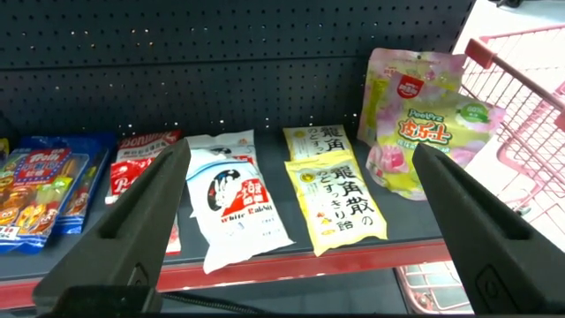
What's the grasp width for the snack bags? Maybe 10.6 centimetres.
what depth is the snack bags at The snack bags sits about 42.9 centimetres away.
